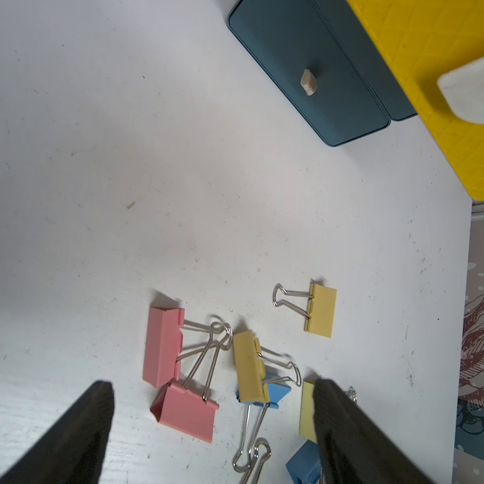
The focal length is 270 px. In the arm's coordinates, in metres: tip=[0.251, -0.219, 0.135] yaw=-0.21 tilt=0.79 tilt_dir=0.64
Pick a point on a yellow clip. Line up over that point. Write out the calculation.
Yellow clip: at (322, 296)
Where the gripper would land: (118, 323)
Offset right in the picture: about 0.219 m
Offset up in the picture: about 0.007 m
Picture right, in the arm's axes = (cos(yaw), sin(yaw)) = (cos(-0.21), sin(-0.21)) = (0.978, -0.208)
Picture up, in the arm's axes = (-sin(yaw), cos(yaw)) = (0.208, 0.978)
Move = offset right * picture right + offset up * picture up = 0.219 * (0.978, -0.208) + 0.007 * (0.208, 0.978) = (0.216, -0.039) m
Goal = tip + move = (0.251, -0.219) + (0.216, -0.039) = (0.467, -0.258) m
Distance to move = sqrt(0.216^2 + (-0.039)^2) = 0.219 m
Already lined up (within 0.02 m)? 0.219 >= 0.02, so no
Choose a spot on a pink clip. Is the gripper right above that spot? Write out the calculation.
Pink clip: at (166, 320)
Where the gripper would land: (118, 323)
Offset right in the picture: about 0.030 m
Offset up in the picture: about 0.001 m
Picture right, in the arm's axes = (cos(yaw), sin(yaw)) = (cos(-0.21), sin(-0.21)) = (0.978, -0.208)
Picture up, in the arm's axes = (-sin(yaw), cos(yaw)) = (0.208, 0.978)
Move = offset right * picture right + offset up * picture up = 0.030 * (0.978, -0.208) + 0.001 * (0.208, 0.978) = (0.030, -0.005) m
Goal = tip + move = (0.251, -0.219) + (0.030, -0.005) = (0.281, -0.224) m
Distance to move = sqrt(0.030^2 + (-0.005)^2) = 0.030 m
Lined up (within 0.02 m)? 0.030 >= 0.02, so no
